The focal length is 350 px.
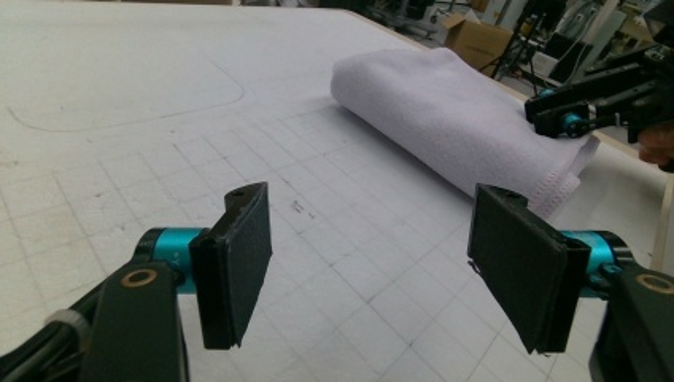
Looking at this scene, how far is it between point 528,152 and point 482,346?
0.121 m

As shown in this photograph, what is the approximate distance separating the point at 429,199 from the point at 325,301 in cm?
10.9

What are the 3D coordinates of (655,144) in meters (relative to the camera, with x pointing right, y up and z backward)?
(0.258, 0.037, -0.276)

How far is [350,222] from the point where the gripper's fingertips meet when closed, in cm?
7.7

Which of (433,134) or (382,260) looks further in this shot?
(433,134)

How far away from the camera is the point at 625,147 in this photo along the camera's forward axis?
0.445m

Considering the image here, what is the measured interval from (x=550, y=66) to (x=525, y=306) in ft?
11.471

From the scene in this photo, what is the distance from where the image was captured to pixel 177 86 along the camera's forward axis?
0.845 feet

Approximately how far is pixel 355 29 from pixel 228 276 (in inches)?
20.78

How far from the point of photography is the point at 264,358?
4.83 inches

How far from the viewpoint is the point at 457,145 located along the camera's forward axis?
22.1 centimetres

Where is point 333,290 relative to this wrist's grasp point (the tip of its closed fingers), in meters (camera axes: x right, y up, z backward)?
(-0.012, -0.038, -0.040)

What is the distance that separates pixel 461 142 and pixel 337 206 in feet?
0.302

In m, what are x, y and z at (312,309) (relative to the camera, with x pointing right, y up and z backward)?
(-0.010, -0.050, -0.142)

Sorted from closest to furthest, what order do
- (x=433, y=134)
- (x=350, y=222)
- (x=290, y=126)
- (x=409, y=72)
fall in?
(x=350, y=222)
(x=433, y=134)
(x=290, y=126)
(x=409, y=72)

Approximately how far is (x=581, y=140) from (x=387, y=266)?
0.205m

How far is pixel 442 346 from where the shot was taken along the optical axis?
0.144 metres

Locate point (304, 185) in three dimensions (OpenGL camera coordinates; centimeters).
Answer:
(-1.8, 0.3, -20.3)

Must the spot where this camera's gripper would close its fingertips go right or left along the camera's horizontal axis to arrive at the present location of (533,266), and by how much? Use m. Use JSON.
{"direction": "right", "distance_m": 0.032}

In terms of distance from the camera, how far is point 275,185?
197mm

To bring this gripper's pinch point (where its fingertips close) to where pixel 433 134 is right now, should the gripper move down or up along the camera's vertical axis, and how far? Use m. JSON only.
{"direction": "up", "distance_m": 0.043}

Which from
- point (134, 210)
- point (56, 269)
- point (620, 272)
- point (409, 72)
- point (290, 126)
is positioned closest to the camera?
point (620, 272)

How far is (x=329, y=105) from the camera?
0.963 feet

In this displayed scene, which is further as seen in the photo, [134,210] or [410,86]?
[410,86]

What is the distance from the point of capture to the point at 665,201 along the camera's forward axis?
320 mm

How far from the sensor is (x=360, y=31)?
1.705 ft
